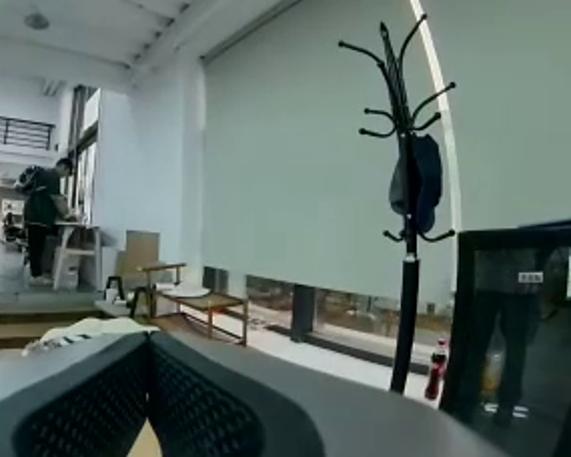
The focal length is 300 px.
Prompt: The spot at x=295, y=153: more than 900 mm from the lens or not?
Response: Yes

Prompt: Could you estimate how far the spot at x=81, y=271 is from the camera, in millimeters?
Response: 2765 mm

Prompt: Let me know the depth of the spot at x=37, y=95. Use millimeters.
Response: 3965 mm

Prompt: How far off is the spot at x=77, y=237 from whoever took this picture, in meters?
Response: 2.65 m

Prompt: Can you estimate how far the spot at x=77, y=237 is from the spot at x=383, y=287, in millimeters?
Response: 2848 mm

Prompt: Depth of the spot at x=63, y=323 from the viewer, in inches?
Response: 78 in

